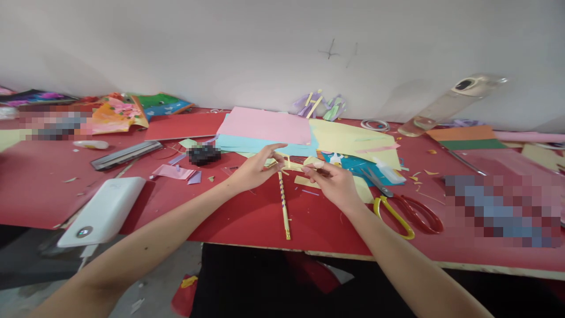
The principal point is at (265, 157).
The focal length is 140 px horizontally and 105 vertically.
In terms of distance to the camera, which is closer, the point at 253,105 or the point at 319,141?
the point at 319,141

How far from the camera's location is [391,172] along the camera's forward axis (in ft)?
1.12

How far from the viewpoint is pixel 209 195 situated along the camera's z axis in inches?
9.36

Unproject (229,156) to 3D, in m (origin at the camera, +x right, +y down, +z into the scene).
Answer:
(-0.098, -0.004, 0.382)

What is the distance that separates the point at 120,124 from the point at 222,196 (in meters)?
0.51

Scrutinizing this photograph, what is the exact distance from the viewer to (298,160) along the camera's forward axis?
377 millimetres

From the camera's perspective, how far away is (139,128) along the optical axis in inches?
18.04

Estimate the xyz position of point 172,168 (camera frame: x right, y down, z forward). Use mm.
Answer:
(-231, 35, 345)

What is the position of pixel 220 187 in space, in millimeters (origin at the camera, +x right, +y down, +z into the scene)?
(-79, 69, 243)

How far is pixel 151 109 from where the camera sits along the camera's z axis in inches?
18.91

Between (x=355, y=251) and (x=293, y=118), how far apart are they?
0.51m

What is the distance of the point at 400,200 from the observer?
303 mm

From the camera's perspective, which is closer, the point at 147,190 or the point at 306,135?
the point at 147,190

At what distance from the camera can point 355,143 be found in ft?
1.41

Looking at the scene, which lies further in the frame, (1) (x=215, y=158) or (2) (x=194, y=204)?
(1) (x=215, y=158)

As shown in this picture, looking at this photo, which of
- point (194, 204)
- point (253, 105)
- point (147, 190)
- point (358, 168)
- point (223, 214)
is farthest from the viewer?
point (253, 105)

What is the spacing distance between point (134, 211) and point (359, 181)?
493 mm

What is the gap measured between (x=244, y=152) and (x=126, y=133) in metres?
0.40

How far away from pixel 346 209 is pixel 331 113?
45.1 cm

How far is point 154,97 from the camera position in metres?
0.50

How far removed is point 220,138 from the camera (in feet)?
1.38

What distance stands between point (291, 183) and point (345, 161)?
0.611ft

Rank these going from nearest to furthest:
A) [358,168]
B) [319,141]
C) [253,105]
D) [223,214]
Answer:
1. [223,214]
2. [358,168]
3. [319,141]
4. [253,105]
